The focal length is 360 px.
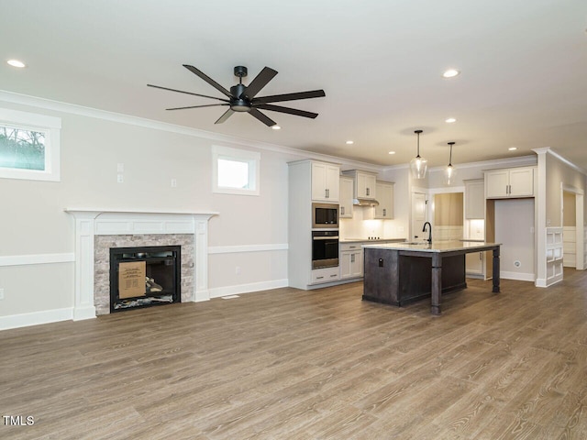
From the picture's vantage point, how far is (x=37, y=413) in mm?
2281

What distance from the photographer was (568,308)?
511 cm

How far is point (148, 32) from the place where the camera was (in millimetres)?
2762

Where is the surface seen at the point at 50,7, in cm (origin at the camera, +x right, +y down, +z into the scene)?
(-167, -146, 245)

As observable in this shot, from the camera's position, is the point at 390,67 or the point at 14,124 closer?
the point at 390,67

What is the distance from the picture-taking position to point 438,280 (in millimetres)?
4770

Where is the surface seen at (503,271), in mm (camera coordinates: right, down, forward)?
(4697, 1161, 7961)

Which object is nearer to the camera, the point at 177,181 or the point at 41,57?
the point at 41,57

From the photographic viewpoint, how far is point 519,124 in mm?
5129

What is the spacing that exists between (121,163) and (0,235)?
5.25 ft

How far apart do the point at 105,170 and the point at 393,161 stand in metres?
6.00

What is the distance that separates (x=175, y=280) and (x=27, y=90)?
300 centimetres

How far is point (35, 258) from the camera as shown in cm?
422

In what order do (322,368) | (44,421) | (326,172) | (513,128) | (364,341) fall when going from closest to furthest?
(44,421) < (322,368) < (364,341) < (513,128) < (326,172)

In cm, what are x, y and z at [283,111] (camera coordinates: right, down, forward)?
(-9, -106, 346)

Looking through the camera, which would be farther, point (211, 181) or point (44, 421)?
point (211, 181)

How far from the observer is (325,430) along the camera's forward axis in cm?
211

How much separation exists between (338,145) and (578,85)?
3593mm

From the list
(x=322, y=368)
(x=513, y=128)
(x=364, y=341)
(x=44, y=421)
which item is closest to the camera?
(x=44, y=421)

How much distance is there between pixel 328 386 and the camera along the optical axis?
2676 millimetres

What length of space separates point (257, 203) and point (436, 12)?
14.6 feet

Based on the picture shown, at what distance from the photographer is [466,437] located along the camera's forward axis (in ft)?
6.72

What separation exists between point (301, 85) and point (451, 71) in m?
1.48
